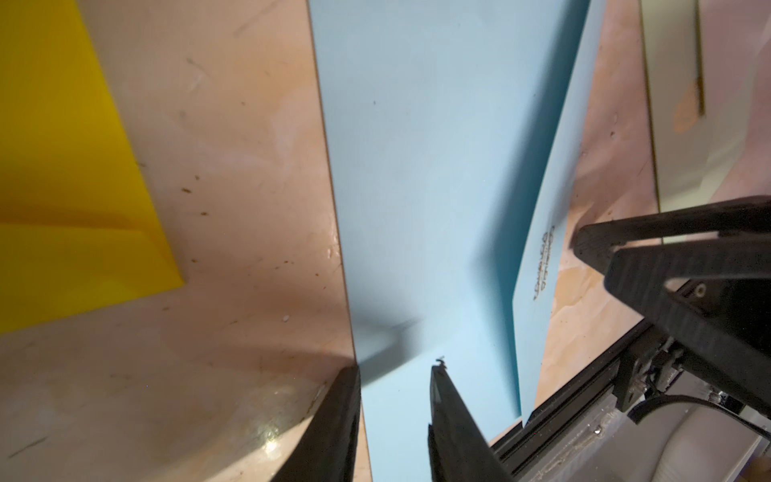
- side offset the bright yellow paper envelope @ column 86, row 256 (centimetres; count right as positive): -6.1
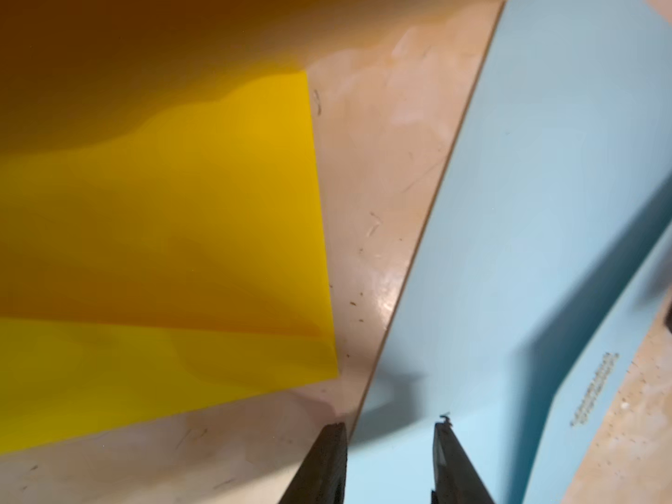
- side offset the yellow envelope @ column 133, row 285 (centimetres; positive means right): -5.7
